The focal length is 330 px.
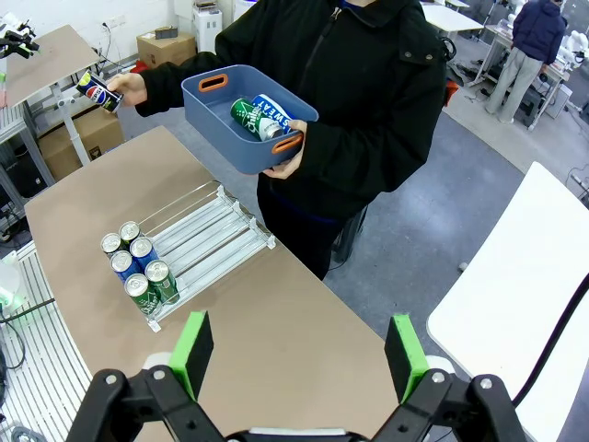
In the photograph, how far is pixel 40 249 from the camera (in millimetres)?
782

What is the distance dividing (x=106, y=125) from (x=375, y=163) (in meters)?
1.905

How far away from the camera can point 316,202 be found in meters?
0.873

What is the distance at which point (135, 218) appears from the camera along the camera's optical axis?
2.888 ft

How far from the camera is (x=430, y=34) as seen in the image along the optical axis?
54.7 cm

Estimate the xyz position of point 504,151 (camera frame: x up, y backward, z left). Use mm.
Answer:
(769, -2756, -2081)

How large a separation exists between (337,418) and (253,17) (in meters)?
0.983

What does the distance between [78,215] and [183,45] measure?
8.233 ft

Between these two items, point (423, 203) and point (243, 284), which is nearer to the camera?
point (243, 284)

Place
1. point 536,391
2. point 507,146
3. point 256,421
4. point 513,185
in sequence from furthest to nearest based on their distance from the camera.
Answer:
point 507,146 > point 513,185 > point 536,391 > point 256,421

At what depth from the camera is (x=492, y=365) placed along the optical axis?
0.728 meters

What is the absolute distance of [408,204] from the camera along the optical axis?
2.189 m

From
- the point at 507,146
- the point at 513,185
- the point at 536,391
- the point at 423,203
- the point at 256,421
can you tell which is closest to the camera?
the point at 256,421

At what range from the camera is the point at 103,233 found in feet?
2.753

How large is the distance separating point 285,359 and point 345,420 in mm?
193

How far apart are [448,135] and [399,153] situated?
8.147 feet

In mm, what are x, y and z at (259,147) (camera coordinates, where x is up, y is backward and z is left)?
(147, -583, 62)

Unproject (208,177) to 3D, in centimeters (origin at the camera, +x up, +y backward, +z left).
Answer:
(16.0, -99.2, 26.3)

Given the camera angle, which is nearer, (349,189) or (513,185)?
(349,189)

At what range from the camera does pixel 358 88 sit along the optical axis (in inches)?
25.29

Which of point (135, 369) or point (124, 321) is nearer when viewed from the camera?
point (135, 369)

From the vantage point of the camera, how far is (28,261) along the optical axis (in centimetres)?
89.0

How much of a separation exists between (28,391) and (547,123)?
5.281 meters
